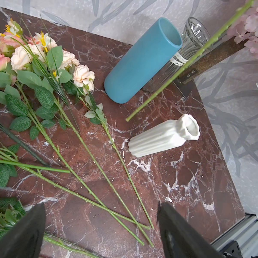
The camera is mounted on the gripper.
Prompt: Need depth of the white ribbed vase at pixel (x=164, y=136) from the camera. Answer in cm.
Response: 33.7 centimetres

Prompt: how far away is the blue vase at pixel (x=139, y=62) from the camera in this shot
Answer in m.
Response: 0.343 metres

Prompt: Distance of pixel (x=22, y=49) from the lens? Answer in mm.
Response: 256 millimetres

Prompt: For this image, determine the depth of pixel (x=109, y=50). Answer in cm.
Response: 52.1 centimetres

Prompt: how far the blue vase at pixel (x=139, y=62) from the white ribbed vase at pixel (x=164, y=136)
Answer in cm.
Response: 16.8 centimetres

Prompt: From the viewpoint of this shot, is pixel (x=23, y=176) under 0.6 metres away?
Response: yes

